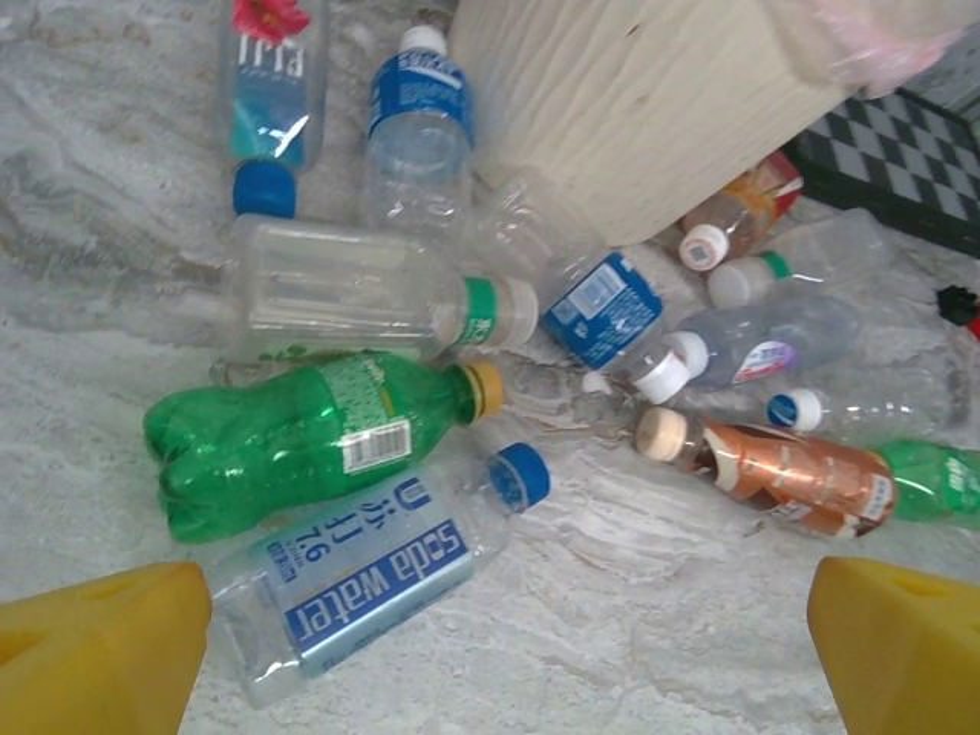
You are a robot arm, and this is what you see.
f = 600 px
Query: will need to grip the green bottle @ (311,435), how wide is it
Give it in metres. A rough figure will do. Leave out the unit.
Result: 0.06
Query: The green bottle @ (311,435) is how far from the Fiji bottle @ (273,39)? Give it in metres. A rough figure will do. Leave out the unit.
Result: 0.22
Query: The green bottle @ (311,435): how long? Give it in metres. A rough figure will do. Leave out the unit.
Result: 0.16
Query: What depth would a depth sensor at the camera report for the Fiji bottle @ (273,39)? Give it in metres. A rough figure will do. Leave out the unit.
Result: 0.32
